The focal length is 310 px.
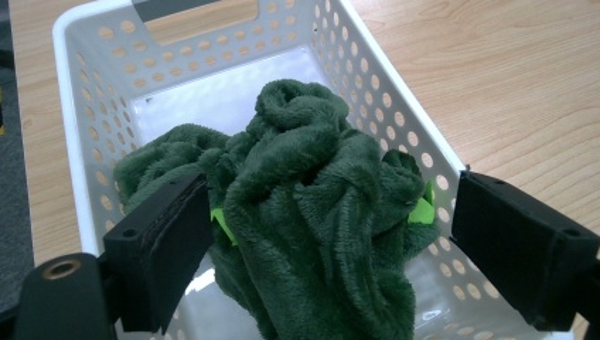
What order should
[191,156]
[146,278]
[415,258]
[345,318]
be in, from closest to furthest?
[146,278] < [345,318] < [191,156] < [415,258]

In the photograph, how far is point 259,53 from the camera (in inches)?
10.01

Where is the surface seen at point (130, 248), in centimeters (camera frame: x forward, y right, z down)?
(6.1, -3.4, 1.6)

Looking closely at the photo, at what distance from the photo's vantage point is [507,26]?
11.32 inches

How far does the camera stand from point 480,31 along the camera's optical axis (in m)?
0.284

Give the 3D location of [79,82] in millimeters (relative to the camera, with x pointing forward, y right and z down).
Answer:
(171, -124, -49)

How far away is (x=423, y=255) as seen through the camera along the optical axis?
0.199 m

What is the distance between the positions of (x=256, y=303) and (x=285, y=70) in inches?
7.25

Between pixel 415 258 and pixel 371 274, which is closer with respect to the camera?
pixel 371 274

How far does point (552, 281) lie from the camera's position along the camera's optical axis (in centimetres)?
6.4

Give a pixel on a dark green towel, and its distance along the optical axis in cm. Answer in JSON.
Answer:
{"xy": [312, 213], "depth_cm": 11.8}

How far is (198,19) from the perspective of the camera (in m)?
0.281

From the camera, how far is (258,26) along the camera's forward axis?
0.232m

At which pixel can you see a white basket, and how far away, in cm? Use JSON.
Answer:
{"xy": [395, 91], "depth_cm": 16.8}

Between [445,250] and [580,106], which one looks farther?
[580,106]

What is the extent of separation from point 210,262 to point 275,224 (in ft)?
0.349

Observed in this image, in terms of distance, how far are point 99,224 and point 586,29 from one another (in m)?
0.420

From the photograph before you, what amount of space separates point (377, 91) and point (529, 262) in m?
0.135

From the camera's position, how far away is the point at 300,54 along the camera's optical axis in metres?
0.262
